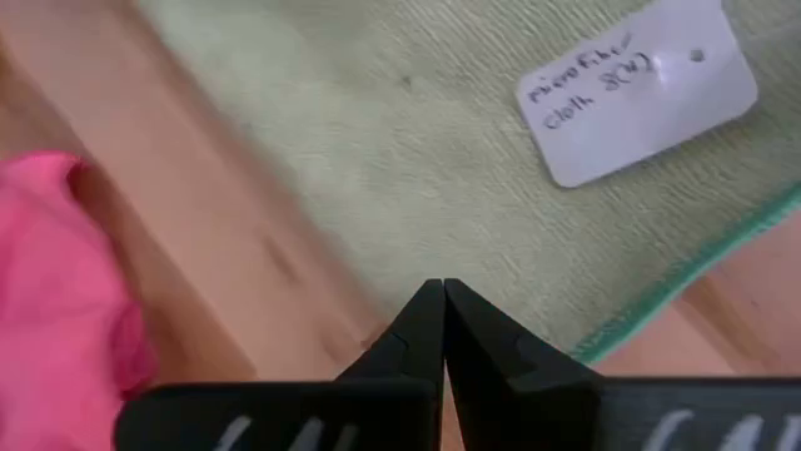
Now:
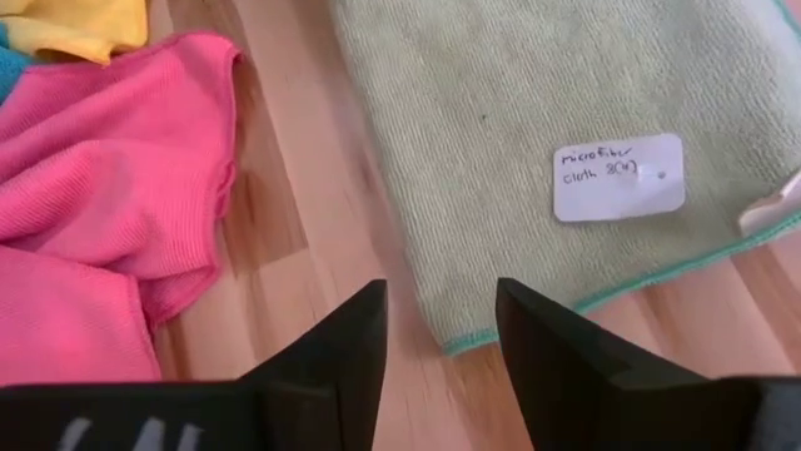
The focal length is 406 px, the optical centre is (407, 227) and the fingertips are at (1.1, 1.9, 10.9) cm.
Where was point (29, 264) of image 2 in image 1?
out of view
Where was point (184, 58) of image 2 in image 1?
[20, 196]
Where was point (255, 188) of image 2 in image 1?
[172, 322]
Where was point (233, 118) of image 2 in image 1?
[105, 243]
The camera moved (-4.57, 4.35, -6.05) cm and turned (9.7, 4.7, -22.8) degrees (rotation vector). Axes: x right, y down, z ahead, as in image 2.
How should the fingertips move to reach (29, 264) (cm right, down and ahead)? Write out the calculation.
In image 1: out of view, so can't triangulate
Estimated depth ≈ 19.5 cm
Right of the camera ≈ -18.4 cm
Down from the camera ≈ 1.8 cm
Offset = (right, down, depth) - fingertips = (-18.4, 1.8, 19.5) - (1.1, 1.9, 10.9) = (-19.5, -0.1, 8.6) cm
Between the fingers? no
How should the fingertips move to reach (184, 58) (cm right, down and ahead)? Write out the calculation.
In image 1: (20, 196)
Lens distortion: small
With the camera's turn undone = (20, 196) rotated by (-9.7, -4.7, 22.8) degrees = (-2, 101)
Disparity in x = -2 - 184 = -186 px
Pixels from centre = -2 - 407 = -409 px
Depth = (focal length · move right - pixels from centre · move ahead) / disparity = (406 · (-4.57) - (-409) · (-6.05)) / (-186) = (-1855.42 - 2474.45) / (-186) = -4329.87 / (-186) = 23.3 cm
Right of the camera = (x - centre x) · depth / focal length = (184 - 407) · 23.3 / 406 = -12.8 cm
Down from the camera = (y - centre y) · depth / focal length = (58 - 227) · 23.3 / 406 = -9.7 cm
Offset = (right, down, depth) - fingertips = (-12.8, -9.7, 23.3) - (1.1, 1.9, 10.9) = (-13.9, -11.6, 12.4) cm
Between the fingers? no
